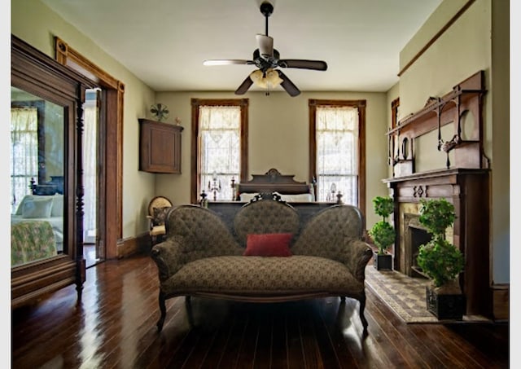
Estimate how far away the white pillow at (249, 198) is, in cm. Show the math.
Opposite edges: (239, 197), (260, 197)
Actual size ≈ 39.8 cm
Apparent size = 260 − 239 = 21 px
Focal length ≈ 310 px
Distance from the camera = focal length × actual size ÷ apparent size = 310 × 39.8 ÷ 21 = 587.5 cm
